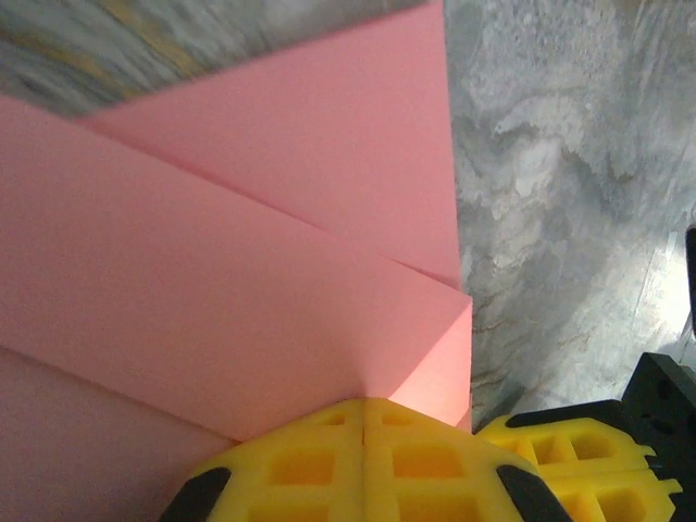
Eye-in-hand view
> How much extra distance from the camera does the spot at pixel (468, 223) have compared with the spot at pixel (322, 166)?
3.5 cm
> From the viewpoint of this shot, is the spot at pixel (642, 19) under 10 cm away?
no
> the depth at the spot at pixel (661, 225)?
24.8 cm
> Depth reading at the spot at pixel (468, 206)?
9.9 cm
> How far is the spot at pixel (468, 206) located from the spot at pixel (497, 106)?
2.3 cm
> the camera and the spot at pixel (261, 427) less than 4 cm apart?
no
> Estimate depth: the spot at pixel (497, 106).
9.5 cm
